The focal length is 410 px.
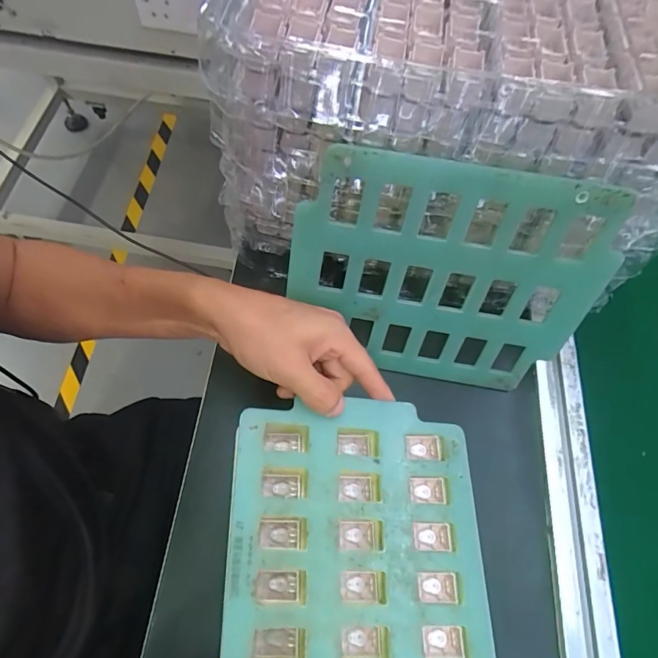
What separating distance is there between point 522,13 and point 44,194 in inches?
34.49

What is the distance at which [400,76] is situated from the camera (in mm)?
256

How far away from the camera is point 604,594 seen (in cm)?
31.1

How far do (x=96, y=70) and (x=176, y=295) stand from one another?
142.6cm

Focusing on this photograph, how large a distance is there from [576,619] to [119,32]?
885 mm

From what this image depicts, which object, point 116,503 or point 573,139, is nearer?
point 573,139

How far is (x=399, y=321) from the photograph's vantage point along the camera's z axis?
13.59 inches

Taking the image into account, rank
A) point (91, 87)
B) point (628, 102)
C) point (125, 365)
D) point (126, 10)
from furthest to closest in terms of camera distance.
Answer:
point (91, 87), point (125, 365), point (126, 10), point (628, 102)

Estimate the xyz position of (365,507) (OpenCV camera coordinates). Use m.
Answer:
(0.024, 0.127, 0.281)

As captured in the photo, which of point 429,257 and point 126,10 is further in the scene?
point 126,10

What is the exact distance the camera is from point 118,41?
2.091 ft

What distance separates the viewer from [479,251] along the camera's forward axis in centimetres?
30.4

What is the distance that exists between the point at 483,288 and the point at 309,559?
0.232 m

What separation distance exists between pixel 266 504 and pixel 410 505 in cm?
10.5

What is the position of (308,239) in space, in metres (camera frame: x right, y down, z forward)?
(-0.017, -0.065, 0.310)

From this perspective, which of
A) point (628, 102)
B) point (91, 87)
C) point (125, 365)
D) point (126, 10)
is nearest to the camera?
point (628, 102)

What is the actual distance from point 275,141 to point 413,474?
266 millimetres

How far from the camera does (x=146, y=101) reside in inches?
57.28

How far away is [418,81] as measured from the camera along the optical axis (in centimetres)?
25.4

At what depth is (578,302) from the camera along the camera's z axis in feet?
1.063

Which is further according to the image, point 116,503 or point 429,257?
point 116,503

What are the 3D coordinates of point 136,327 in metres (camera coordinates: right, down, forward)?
(-0.158, 0.000, 0.321)

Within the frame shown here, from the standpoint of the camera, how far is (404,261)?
1.029 feet
